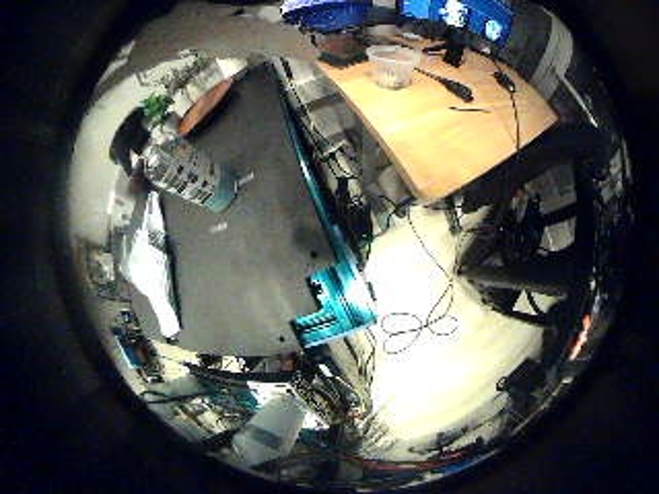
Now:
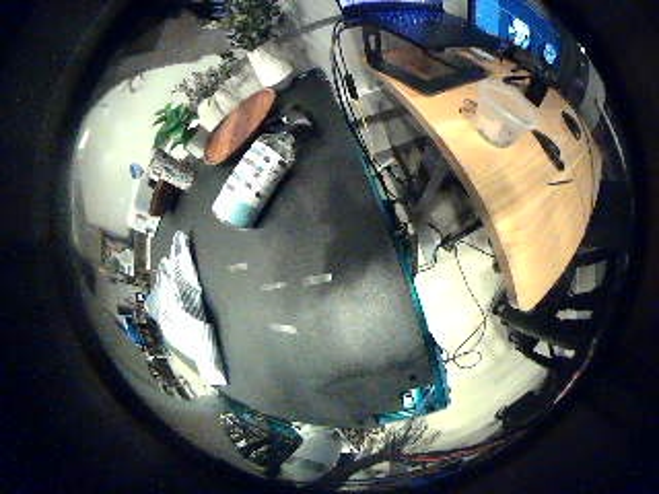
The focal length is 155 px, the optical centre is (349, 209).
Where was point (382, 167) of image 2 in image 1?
[335, 148]
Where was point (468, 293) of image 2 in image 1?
[427, 255]
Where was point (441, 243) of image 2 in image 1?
[394, 211]
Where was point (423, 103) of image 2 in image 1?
[335, 73]
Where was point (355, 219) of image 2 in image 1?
[271, 140]
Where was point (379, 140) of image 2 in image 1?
[331, 124]
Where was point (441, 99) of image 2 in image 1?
[352, 69]
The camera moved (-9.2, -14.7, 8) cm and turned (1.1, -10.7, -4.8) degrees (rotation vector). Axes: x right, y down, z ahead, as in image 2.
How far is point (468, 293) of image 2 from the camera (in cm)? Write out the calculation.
Match in image 1: (427, 255)
Lens distortion: too large to triangulate
Estimated depth ~ 74.1 cm
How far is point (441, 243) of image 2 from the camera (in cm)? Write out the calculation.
Match in image 1: (394, 211)
Lens distortion: too large to triangulate
Estimated depth ~ 83.5 cm
